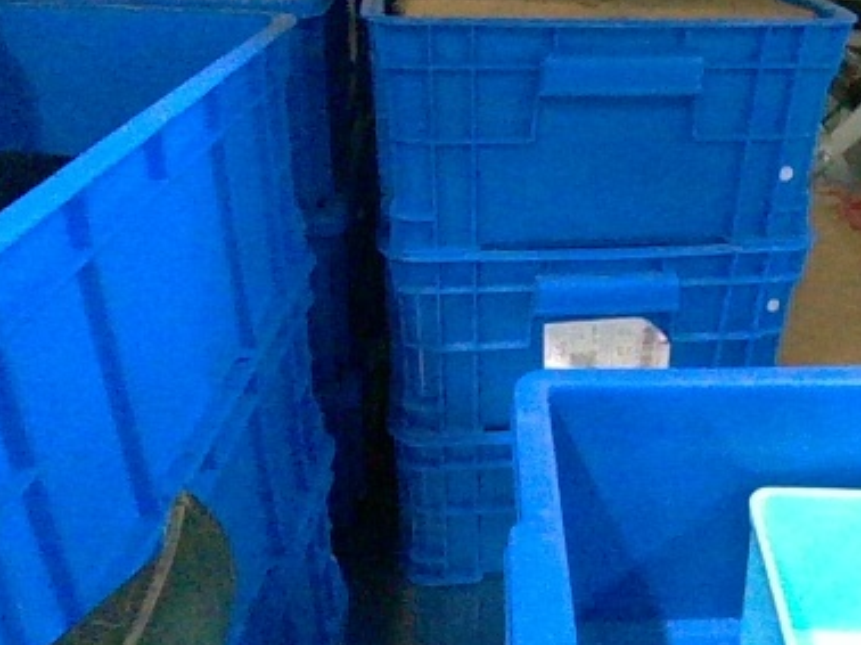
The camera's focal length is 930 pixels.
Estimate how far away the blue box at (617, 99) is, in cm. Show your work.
Real size ≈ 29.6 cm
Edge pixels: (376, 97), (822, 101)
Size in the image = √((822 - 376)² + (101 - 97)²) = 446 px
Depth = focal length × real size / size in the image = 930 × 29.6 / 446 = 61.7 cm
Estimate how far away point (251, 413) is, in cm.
51.8
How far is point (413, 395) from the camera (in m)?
0.69
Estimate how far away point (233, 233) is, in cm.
47.3
